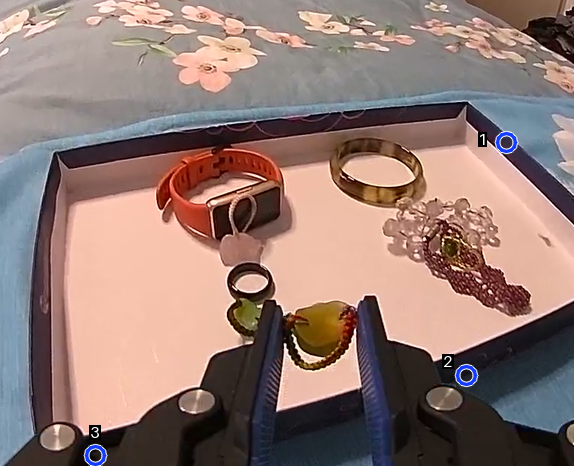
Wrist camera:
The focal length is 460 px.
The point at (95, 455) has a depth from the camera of 0.074m.
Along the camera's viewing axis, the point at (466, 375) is 0.194m out.
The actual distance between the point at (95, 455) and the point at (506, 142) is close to 0.313m.
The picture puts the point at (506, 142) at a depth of 0.298m.
